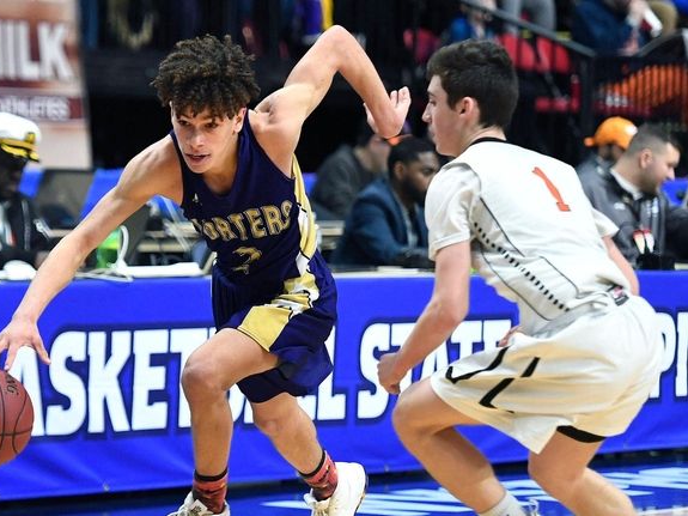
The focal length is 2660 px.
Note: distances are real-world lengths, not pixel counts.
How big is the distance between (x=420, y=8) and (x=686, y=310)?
10.5 metres

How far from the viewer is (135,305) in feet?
40.4

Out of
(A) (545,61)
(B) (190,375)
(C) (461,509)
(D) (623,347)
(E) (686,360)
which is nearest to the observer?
(D) (623,347)

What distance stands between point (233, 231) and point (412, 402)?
4.58ft

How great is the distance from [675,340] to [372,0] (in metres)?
10.3

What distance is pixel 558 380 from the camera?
7988 mm

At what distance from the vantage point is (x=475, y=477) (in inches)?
328

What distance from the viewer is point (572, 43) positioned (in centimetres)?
2427

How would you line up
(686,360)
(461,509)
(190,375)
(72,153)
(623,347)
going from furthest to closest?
1. (72,153)
2. (686,360)
3. (461,509)
4. (190,375)
5. (623,347)

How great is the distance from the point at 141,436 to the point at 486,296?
2.41 meters

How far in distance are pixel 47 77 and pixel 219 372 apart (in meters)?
11.1

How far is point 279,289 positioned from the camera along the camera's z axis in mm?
9903

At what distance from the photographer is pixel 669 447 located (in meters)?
14.9

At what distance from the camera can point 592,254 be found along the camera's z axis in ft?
26.9

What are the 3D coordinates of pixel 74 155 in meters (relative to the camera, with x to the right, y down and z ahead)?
(-2.07, -0.79, 20.46)

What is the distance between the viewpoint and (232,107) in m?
8.95

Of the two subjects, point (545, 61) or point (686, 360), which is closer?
point (686, 360)

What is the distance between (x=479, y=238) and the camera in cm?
821

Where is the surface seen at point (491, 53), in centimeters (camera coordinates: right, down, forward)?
(47, -65, 850)

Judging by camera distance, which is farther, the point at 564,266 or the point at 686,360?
the point at 686,360

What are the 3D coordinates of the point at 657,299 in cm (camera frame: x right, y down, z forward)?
(171, 23, 1456)

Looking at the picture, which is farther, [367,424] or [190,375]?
[367,424]

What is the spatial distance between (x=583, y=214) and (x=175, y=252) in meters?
7.86
